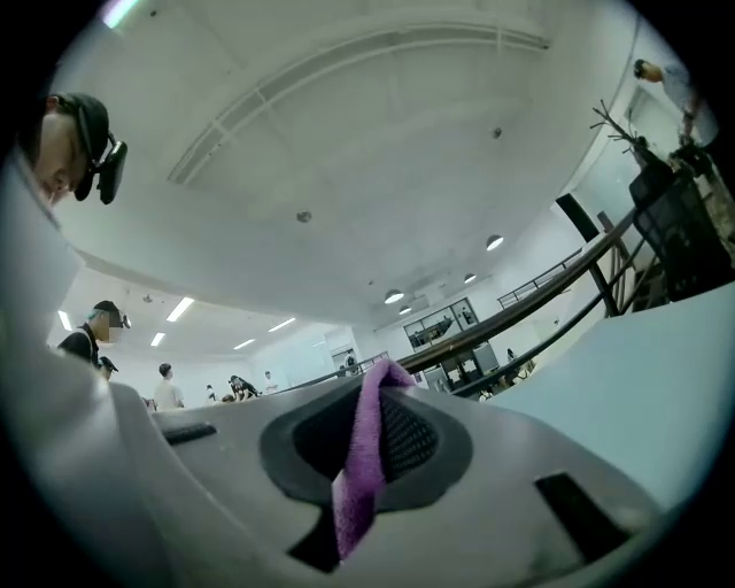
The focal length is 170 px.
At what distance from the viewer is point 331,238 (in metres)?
3.35

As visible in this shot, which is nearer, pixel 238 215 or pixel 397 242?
pixel 238 215

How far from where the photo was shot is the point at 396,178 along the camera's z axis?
266.3 cm

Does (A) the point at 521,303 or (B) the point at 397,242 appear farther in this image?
(B) the point at 397,242

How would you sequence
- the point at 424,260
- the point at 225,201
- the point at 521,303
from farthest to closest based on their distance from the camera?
1. the point at 424,260
2. the point at 225,201
3. the point at 521,303

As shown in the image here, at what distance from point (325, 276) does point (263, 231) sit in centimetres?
178.7

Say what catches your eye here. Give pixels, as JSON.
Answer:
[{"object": "cloth", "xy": [365, 461]}]

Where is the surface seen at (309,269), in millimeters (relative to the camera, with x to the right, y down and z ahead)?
(-1241, -438, 3562)

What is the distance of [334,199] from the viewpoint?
268.8 cm

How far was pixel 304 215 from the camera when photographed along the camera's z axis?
205.4 cm

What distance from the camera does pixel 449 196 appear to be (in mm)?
3133

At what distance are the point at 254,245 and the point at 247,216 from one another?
1.728 ft

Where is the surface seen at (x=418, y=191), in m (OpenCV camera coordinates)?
(0.962, -1.872, 2.956)

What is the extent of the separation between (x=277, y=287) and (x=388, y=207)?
2.48 meters

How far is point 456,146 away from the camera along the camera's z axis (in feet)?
7.31

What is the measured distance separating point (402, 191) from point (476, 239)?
113.39 inches

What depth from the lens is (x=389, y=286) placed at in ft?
18.08

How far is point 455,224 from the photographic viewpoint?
3.82 metres
